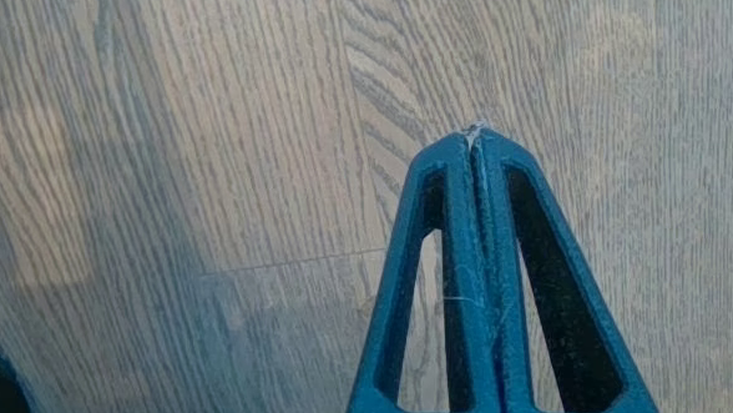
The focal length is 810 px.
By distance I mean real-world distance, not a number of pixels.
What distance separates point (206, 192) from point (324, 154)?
0.260ft

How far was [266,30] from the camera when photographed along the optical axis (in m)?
0.455

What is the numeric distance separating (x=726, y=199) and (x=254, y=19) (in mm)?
298

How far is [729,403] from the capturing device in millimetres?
534

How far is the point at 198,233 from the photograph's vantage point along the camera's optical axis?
0.514 meters

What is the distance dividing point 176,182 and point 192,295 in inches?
3.15

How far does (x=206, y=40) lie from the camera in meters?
0.459

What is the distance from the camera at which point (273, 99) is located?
18.57 inches

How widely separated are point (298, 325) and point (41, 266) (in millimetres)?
171

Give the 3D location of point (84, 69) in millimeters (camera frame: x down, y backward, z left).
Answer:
(-80, -473, 163)

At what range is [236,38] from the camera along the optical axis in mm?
457

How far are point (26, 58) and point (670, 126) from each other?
14.79 inches

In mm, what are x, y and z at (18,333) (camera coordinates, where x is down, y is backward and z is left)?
(87, -558, 236)

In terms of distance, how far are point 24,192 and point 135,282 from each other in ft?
0.290

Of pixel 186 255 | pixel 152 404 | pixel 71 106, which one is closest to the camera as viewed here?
pixel 71 106

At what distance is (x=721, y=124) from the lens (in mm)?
454

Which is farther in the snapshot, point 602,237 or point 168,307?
point 168,307

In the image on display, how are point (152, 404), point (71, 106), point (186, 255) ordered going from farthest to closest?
point (152, 404), point (186, 255), point (71, 106)

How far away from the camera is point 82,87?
0.478 metres

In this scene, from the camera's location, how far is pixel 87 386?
572 mm

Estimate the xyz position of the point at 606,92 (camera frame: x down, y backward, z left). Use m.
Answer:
(-0.065, -0.452, -0.138)

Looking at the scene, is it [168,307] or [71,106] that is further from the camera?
[168,307]
